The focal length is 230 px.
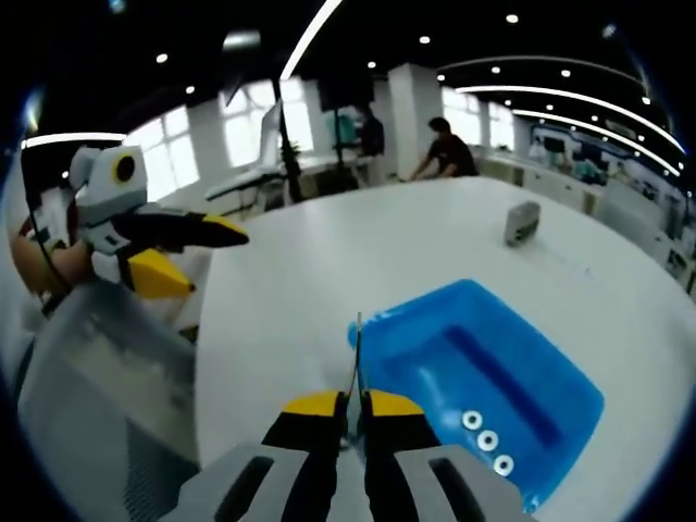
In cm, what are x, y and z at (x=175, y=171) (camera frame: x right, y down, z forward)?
(-289.3, -177.6, 266.7)

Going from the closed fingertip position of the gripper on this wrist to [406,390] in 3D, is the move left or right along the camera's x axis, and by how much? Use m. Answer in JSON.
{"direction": "right", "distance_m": 0.039}

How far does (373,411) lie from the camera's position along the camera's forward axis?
8.1 cm

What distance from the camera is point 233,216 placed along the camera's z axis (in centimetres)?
333.5

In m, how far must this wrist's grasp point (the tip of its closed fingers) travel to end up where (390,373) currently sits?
0.06

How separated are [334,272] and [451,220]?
29.8 cm

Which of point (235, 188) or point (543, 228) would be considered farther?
point (235, 188)

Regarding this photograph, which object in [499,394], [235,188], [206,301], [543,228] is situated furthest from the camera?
[235,188]

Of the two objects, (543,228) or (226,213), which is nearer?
(543,228)

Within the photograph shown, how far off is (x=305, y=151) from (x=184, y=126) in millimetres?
2219

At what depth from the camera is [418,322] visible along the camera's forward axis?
18.1 cm

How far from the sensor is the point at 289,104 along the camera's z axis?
116.59 inches

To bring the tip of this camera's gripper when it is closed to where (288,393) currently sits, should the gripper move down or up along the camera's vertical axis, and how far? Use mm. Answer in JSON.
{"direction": "down", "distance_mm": 35}

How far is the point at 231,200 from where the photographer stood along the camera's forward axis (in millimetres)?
3352

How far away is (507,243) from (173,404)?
1.761 ft

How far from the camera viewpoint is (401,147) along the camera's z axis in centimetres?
341.3

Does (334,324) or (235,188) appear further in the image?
(235,188)

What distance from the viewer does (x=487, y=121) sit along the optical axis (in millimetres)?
3895

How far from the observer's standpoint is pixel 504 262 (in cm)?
30.0

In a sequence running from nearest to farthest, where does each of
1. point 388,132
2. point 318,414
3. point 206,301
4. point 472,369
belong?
1. point 318,414
2. point 472,369
3. point 206,301
4. point 388,132

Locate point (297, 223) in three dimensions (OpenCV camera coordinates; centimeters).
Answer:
(-12.7, -13.1, 52.5)

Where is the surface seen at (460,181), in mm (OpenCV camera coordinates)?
(456, -408, 822)

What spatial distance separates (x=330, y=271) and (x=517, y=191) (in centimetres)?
85.1

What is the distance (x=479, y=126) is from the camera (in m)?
3.92

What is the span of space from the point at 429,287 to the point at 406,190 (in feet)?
1.72

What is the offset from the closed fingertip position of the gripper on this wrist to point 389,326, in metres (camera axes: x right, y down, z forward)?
(0.025, -0.026, 0.044)

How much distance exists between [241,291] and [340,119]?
1.74m
